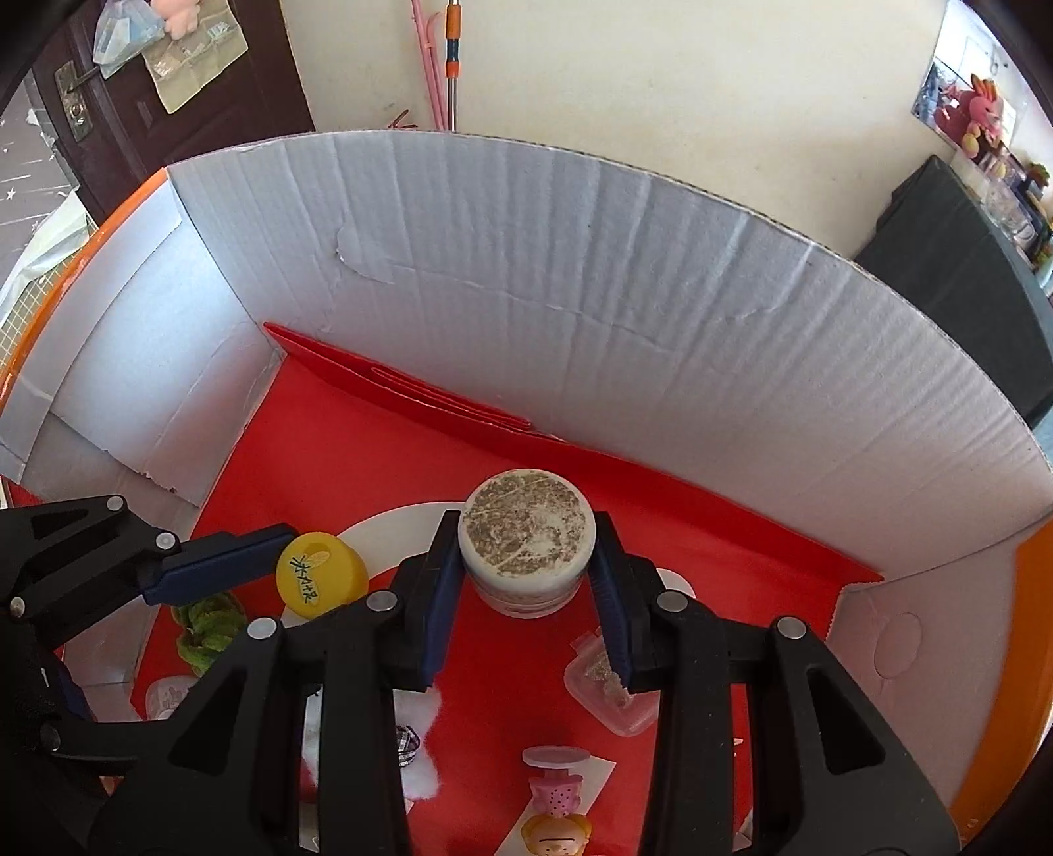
Prompt: Any idea how wide the speckled lid is in cm?
Response: Approx. 3.4 cm.

Prompt: How far does the camera sit from the speckled lid in cm?
Response: Approx. 9.7 cm.

